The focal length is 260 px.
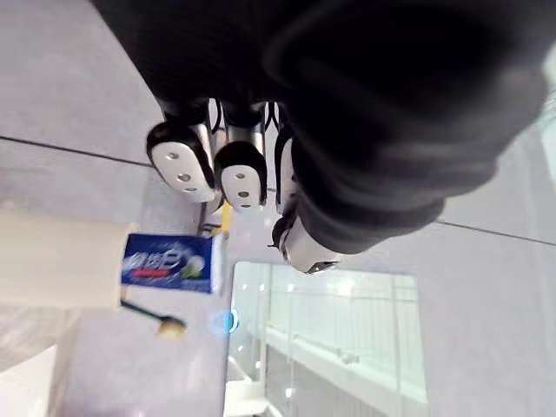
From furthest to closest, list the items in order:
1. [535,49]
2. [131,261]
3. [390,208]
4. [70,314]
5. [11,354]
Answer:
[70,314] → [11,354] → [131,261] → [390,208] → [535,49]

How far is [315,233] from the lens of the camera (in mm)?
78

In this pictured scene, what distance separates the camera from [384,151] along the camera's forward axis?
46 millimetres

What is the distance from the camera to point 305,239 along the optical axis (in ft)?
0.286

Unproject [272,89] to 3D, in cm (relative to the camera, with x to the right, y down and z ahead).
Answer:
(-0.3, -3.1, 6.1)

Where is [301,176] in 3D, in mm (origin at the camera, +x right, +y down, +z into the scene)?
(5, -11, 69)

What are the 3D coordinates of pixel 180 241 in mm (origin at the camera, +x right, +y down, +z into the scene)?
(-73, 16, 184)

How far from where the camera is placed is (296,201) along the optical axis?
0.090m

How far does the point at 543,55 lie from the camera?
3.4 cm

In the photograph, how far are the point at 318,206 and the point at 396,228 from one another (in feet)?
0.061

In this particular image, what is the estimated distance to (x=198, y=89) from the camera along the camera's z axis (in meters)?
0.071

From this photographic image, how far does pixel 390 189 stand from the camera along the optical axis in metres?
0.050

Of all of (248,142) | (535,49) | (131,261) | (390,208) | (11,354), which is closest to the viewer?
(535,49)

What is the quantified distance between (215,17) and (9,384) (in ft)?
1.716

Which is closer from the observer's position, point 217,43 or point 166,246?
point 217,43

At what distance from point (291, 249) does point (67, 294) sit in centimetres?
14.7

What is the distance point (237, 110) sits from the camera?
0.278 feet

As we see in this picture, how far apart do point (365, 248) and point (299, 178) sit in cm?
2.6

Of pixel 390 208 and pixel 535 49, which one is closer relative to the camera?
pixel 535 49

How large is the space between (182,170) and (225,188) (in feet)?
0.060

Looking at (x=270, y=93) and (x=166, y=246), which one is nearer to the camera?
(x=270, y=93)

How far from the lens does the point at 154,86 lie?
2.80 inches
